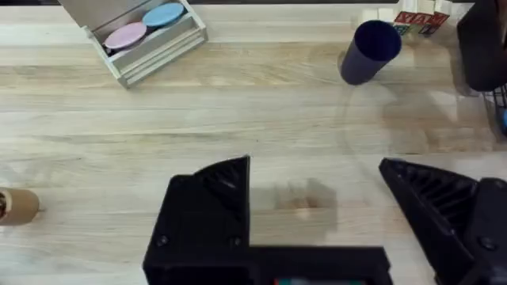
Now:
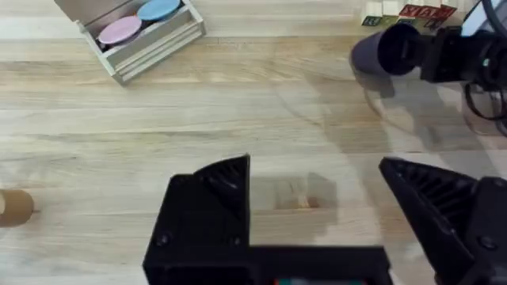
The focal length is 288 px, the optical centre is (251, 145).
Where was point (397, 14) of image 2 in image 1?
[392, 21]
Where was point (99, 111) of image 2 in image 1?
[104, 113]
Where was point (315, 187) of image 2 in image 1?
[315, 187]
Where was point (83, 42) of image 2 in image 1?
[90, 47]
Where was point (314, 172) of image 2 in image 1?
[314, 173]
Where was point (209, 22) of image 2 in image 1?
[211, 28]
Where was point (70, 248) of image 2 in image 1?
[73, 247]
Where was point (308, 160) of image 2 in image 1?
[307, 161]
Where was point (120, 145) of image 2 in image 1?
[124, 146]
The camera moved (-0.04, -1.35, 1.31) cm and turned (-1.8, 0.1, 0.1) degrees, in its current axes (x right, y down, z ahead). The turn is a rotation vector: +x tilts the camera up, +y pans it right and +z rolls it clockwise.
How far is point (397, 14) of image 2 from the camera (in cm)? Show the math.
In image 1: (392, 21)
Lens distortion: small
With the camera's turn undone = (392, 21) rotated by (1.8, -0.1, -0.1) degrees = (393, 10)
Disparity in x = 393 - 397 = -4 px, too small to triangulate
Depth ≈ 52.8 cm
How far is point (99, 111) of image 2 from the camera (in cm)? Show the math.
In image 1: (104, 113)
Lens distortion: small
With the camera's turn undone = (104, 113) rotated by (1.8, -0.1, -0.1) degrees = (103, 104)
Disparity in y = 104 - 111 = -7 px, too small to triangulate
Depth ≈ 51.4 cm
